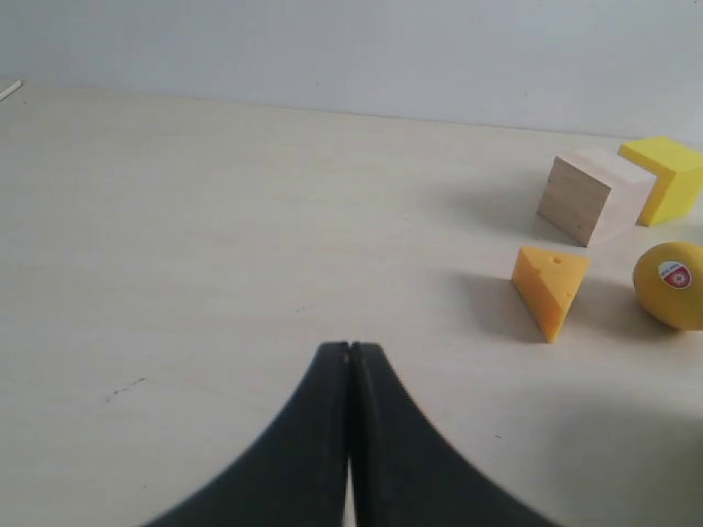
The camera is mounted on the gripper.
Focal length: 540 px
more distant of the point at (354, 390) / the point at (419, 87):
the point at (419, 87)
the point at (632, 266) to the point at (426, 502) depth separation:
38.6 cm
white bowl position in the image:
not visible
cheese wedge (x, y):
(548, 288)
